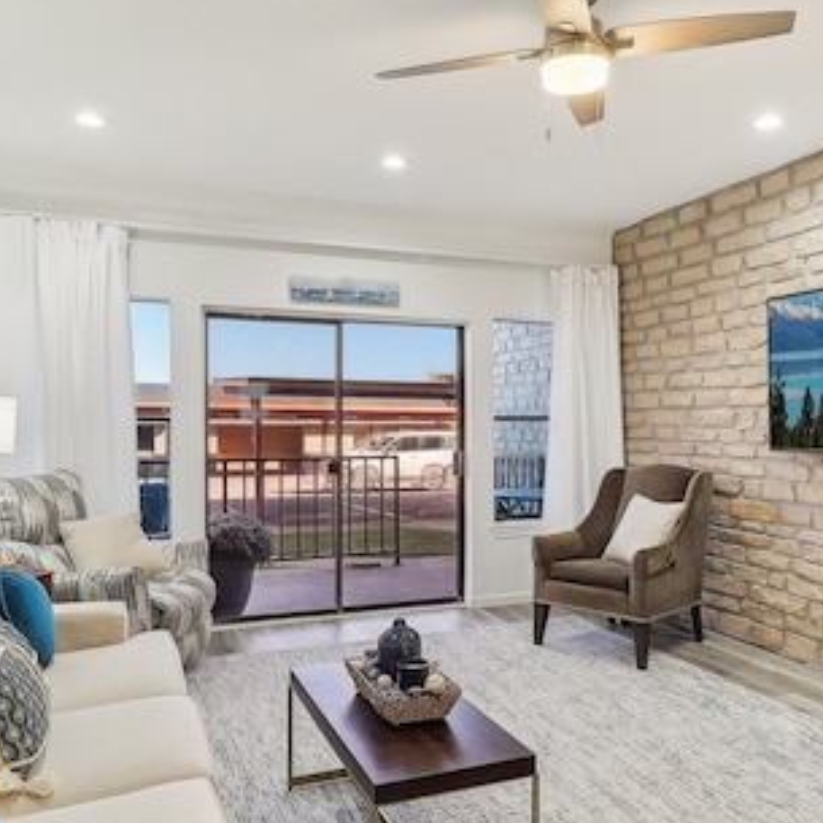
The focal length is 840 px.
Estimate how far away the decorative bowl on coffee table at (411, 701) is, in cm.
233.8
